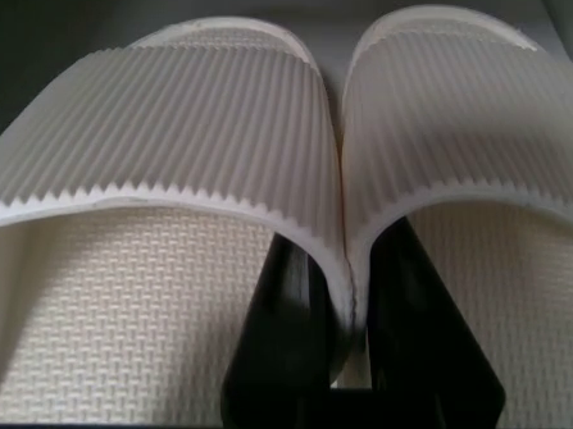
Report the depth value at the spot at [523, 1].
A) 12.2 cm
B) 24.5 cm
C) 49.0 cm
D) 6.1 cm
B
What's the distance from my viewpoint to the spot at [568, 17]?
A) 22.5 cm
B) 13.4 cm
A
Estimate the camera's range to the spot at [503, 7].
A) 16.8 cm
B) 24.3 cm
B
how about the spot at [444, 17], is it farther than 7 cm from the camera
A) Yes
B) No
A
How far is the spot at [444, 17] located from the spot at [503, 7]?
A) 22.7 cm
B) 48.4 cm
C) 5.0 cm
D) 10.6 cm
D
